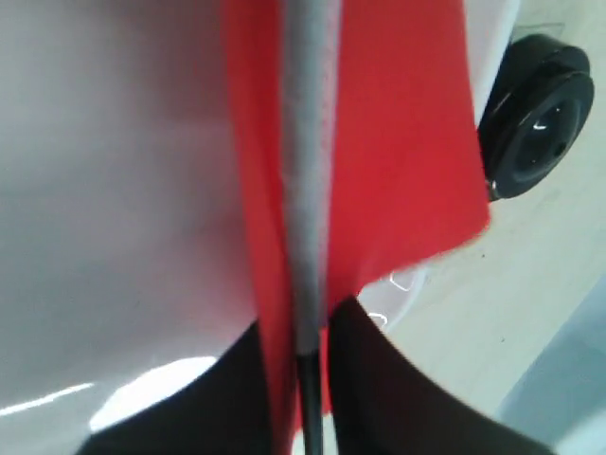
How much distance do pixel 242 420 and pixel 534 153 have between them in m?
0.155

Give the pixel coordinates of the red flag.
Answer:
(398,143)

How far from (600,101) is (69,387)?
0.923 feet

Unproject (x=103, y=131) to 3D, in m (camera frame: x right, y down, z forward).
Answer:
(-0.041, -0.016, 0.098)

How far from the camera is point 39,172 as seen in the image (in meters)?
0.095

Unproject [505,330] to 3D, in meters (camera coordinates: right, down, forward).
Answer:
(0.179, 0.107, 0.413)

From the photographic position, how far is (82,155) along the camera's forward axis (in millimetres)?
99

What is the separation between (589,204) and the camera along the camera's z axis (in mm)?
349

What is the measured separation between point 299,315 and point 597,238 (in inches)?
16.31

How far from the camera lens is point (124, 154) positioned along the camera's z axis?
10.4 centimetres

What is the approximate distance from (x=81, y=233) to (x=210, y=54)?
5.1 cm

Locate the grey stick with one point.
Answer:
(309, 161)

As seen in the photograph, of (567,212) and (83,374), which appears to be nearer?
(83,374)

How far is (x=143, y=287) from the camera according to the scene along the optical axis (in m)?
0.129

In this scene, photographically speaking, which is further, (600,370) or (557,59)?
(600,370)

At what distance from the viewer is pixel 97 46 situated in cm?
8.8

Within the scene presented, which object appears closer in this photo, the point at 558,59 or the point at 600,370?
the point at 558,59

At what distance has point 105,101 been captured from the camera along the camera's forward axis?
0.095m

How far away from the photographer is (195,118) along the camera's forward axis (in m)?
0.109
